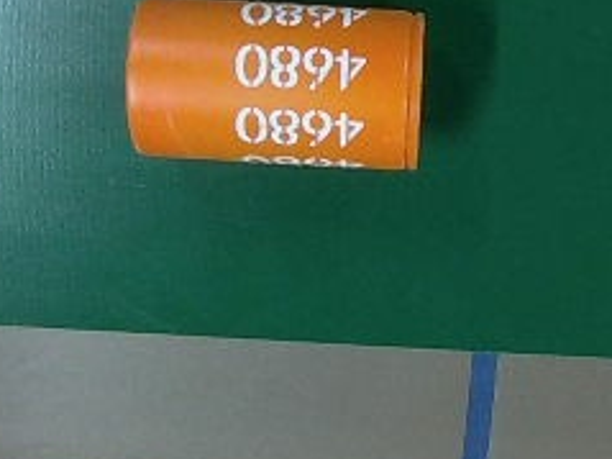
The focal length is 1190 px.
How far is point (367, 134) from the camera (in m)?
0.324
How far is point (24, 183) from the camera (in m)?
0.365
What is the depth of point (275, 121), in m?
0.323
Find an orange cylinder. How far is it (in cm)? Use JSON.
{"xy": [234, 80], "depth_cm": 32.3}
